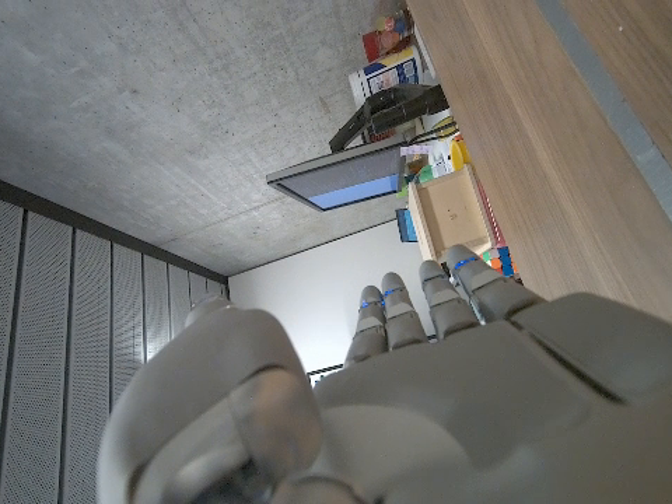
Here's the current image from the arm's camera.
How far into the scene is the point at (174,312), counting from the camera? In centimetres, please.
about 192.8 cm
How far is the point at (230,42) from where the picture was taken? In centimetres, please.
about 98.6 cm
Let me know the depth of the point at (360,157). In centimetres, please.
about 80.4 cm
For the log: distance between the point at (32,441) and the point at (576,224)? In centimetres, please.
about 168.5 cm
